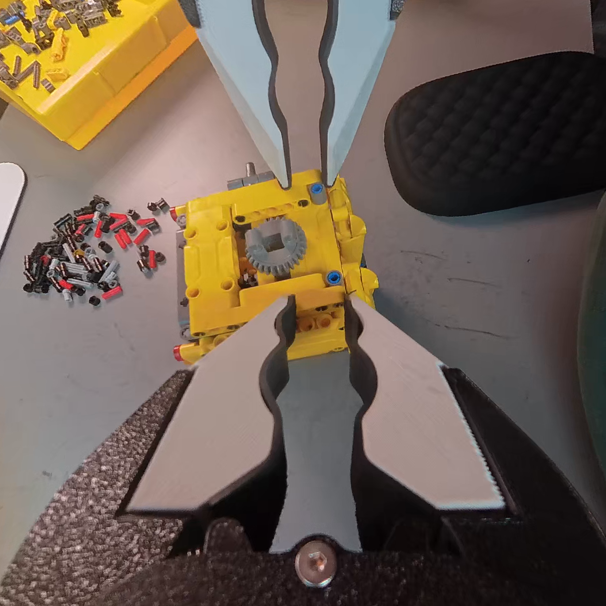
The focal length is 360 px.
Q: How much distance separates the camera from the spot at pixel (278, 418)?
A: Approximately 83 mm
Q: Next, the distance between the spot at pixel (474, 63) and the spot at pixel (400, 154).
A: Approximately 131 mm
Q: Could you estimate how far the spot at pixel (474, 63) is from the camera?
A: Approximately 331 mm
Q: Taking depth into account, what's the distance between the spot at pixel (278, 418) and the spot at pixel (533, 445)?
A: Approximately 56 mm
